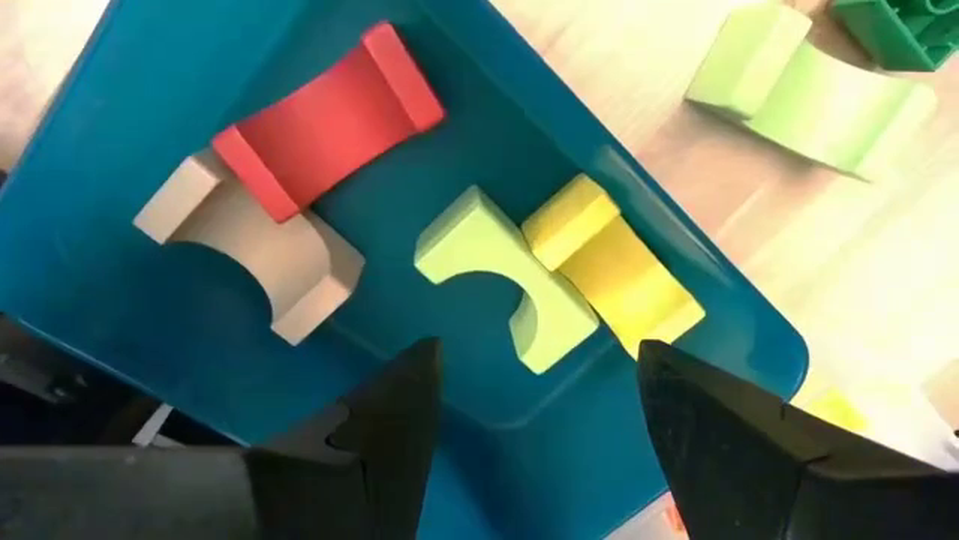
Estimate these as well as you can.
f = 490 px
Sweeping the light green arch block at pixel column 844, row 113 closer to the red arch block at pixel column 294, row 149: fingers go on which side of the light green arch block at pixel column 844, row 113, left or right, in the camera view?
right
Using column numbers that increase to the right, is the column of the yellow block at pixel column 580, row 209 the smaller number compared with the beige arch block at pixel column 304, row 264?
no
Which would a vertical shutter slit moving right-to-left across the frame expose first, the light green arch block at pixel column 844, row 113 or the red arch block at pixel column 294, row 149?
the light green arch block
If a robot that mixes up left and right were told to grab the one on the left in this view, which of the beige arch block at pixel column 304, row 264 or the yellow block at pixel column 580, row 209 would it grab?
the yellow block
